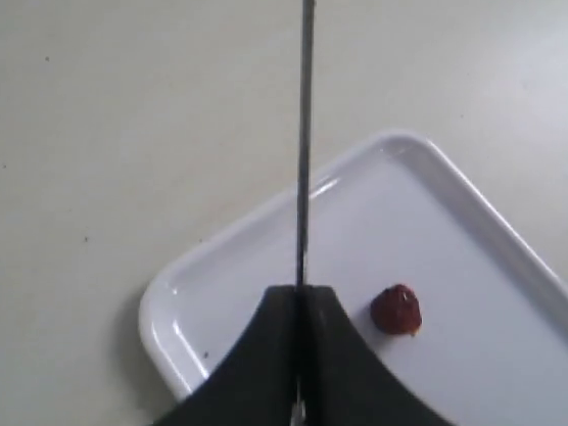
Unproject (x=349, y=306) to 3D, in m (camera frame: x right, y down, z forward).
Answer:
(0.034, 0.048, 0.259)

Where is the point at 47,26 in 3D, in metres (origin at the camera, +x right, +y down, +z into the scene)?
(-0.138, -0.110, 0.296)

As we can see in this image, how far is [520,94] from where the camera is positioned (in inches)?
13.06

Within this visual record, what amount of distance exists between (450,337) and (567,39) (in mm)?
246

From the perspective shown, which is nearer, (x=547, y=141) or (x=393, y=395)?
(x=393, y=395)

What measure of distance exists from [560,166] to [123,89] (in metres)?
0.271

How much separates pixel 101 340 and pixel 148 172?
88 mm

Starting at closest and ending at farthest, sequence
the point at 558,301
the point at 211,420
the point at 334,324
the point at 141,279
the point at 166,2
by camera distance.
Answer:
the point at 211,420 → the point at 334,324 → the point at 141,279 → the point at 558,301 → the point at 166,2

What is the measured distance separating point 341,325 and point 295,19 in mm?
275

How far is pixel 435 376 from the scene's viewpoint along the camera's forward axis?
25.3cm

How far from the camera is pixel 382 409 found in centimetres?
7.1

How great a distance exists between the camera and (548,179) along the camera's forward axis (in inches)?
12.17

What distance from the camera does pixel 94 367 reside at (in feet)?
0.767

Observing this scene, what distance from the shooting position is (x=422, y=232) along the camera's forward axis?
28.0 cm

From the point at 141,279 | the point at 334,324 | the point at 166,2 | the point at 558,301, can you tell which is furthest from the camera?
the point at 166,2

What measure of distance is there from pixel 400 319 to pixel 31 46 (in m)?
0.252

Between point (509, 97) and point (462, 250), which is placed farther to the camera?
point (509, 97)

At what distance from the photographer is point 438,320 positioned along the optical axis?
0.865 ft

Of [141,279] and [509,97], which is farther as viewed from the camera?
[509,97]

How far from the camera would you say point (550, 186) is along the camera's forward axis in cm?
30.7

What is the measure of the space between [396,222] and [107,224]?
0.154 m

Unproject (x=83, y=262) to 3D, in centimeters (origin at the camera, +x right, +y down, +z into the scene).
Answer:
(-9.7, 2.3, 25.0)

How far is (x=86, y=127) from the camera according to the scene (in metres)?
0.276
